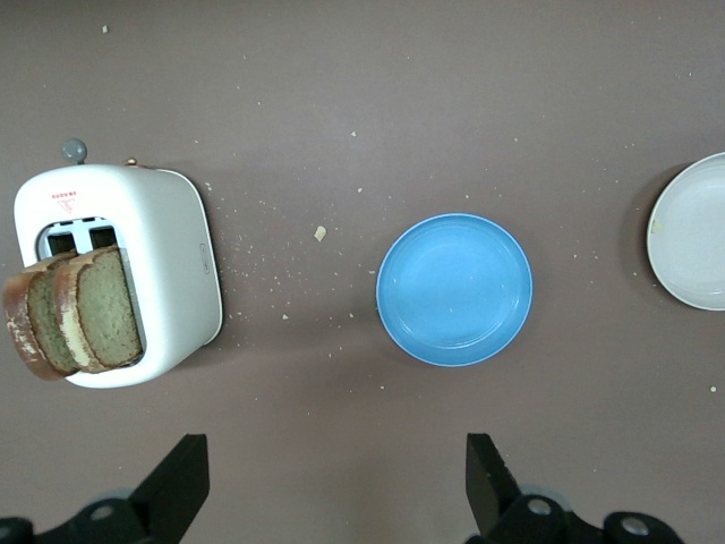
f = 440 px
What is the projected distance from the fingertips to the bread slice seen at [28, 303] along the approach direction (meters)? I'd say 0.20 m.
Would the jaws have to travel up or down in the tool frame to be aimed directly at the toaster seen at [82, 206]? In the gripper's frame, pointing straight at the toaster seen at [82, 206] requires the gripper to move up.
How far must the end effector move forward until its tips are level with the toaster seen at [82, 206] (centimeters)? 26 cm.
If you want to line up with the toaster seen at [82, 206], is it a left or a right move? Left, judging by the image.
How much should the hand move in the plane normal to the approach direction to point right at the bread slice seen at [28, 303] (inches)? It's 11 in to the left and 1 in up.
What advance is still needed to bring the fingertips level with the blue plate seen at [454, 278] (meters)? 0.41 m along the approach axis.
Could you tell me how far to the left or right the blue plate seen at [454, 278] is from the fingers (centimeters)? It's 13 cm to the right.
